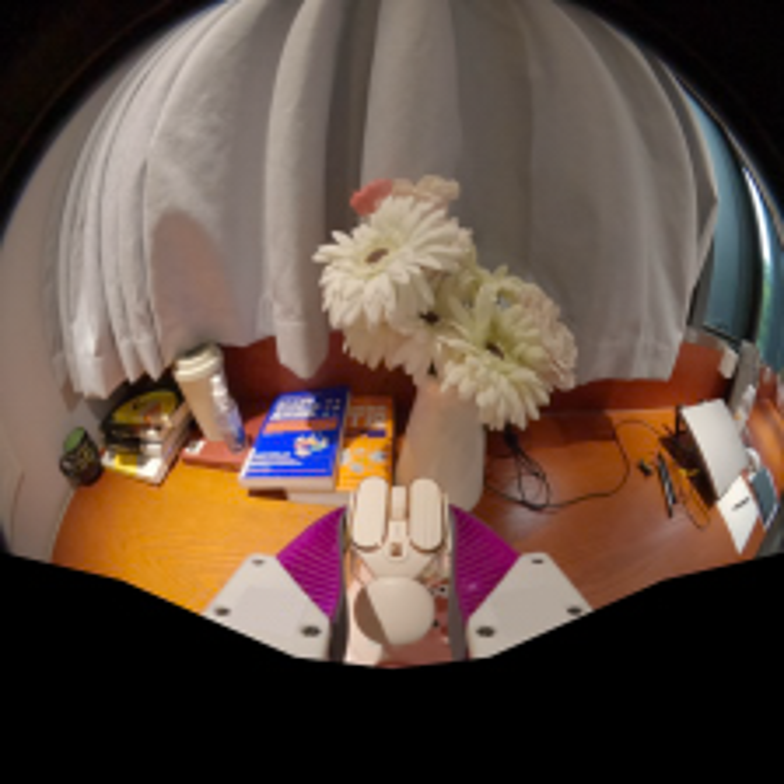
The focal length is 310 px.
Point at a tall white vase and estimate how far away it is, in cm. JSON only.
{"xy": [446, 435], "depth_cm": 32.9}
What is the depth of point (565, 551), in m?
0.32
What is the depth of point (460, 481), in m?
0.36
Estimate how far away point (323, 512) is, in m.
0.40
